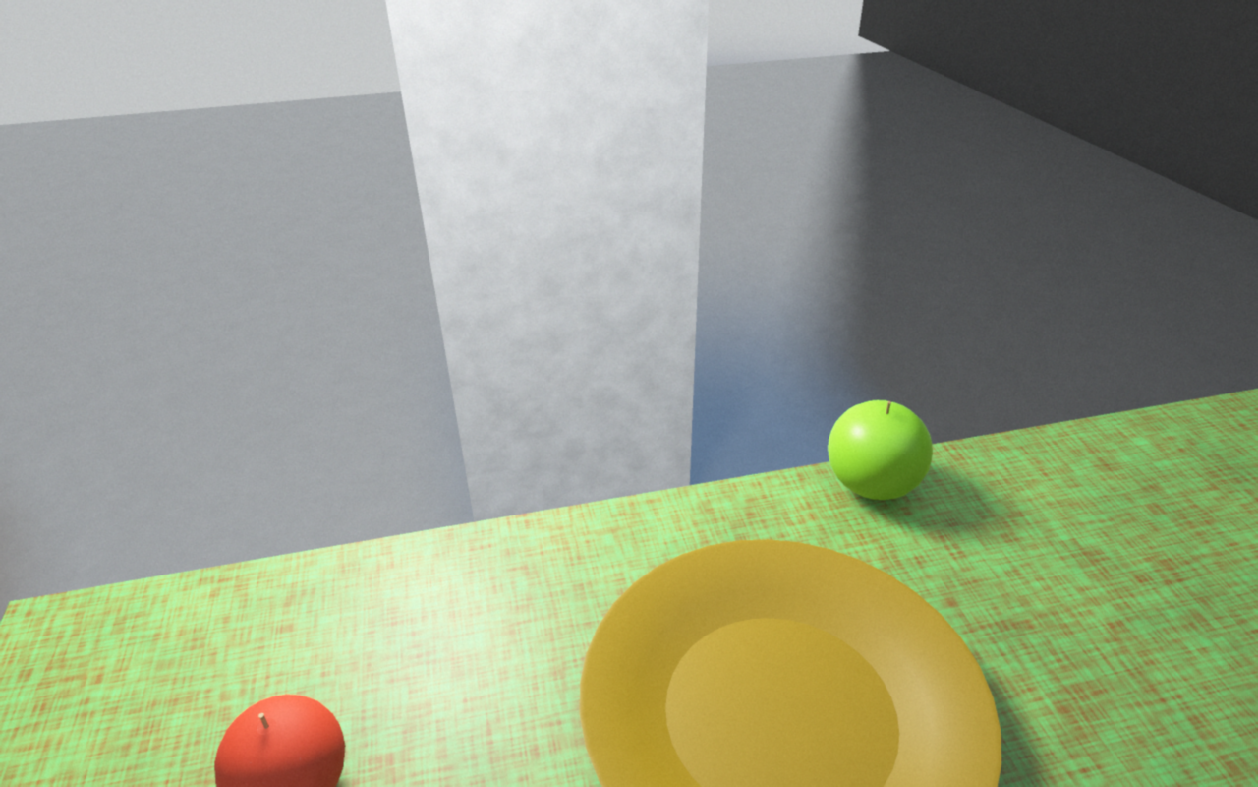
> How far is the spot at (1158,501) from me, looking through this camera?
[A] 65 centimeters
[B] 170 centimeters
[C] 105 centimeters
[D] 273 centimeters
A
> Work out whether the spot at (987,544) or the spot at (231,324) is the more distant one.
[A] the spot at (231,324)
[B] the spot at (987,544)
A
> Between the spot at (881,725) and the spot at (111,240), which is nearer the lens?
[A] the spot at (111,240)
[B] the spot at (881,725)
B
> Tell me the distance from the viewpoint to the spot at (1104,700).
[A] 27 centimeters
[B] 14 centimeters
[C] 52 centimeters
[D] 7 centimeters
C
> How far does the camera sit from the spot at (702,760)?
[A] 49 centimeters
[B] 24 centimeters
A
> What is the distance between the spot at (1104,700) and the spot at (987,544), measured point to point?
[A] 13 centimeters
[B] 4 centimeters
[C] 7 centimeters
A
